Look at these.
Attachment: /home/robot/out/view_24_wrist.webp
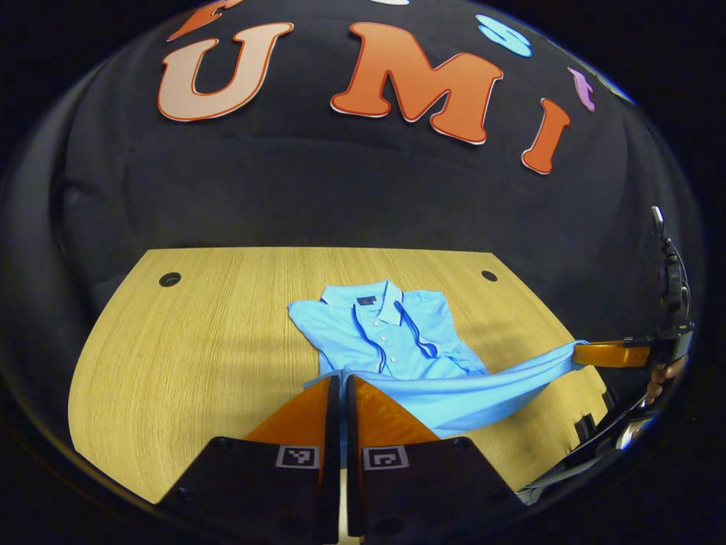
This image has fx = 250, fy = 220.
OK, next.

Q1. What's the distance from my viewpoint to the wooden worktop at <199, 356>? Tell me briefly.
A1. Maybe 29.7 cm.

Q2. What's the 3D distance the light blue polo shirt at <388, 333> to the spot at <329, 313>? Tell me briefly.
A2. Straight line: 11.3 cm.

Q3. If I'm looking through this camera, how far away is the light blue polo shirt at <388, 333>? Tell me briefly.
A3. Roughly 41.5 cm from the viewpoint.

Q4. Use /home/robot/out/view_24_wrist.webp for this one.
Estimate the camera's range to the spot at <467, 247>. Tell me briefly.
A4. 73.3 cm from the camera.

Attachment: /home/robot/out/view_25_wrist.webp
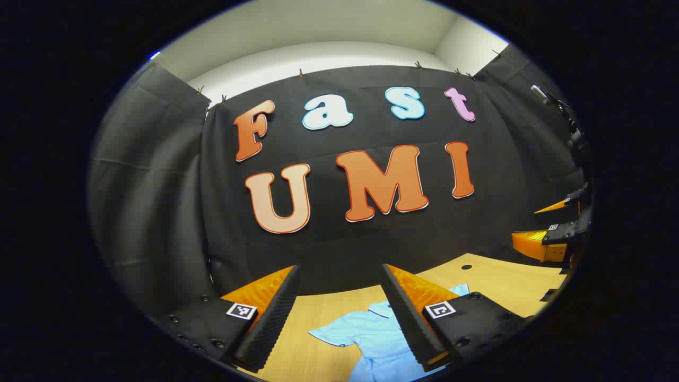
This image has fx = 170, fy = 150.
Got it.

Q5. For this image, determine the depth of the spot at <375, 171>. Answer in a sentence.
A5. The spot at <375, 171> sits about 70.8 cm away.

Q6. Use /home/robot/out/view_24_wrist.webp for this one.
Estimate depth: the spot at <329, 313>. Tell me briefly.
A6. 42.3 cm.

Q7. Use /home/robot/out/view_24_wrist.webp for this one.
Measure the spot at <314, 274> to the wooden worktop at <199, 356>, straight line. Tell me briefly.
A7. Close to 31.6 cm.

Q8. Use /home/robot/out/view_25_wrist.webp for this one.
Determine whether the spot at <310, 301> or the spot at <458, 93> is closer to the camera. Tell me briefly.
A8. The spot at <310, 301>, by the look of it.

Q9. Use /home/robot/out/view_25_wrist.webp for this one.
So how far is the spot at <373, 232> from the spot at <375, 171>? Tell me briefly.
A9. About 30.0 cm, straight-line.

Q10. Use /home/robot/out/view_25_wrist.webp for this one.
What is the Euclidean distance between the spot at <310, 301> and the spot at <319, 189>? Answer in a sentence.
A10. That's roughly 57.7 cm.

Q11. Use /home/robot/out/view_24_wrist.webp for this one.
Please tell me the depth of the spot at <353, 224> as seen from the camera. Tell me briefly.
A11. 59.1 cm or so.

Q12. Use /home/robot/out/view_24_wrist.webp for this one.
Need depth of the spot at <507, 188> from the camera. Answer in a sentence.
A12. That's 57.7 cm.

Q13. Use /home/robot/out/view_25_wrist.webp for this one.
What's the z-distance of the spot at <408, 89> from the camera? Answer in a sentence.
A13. The camera is 74.4 cm from the spot at <408, 89>.

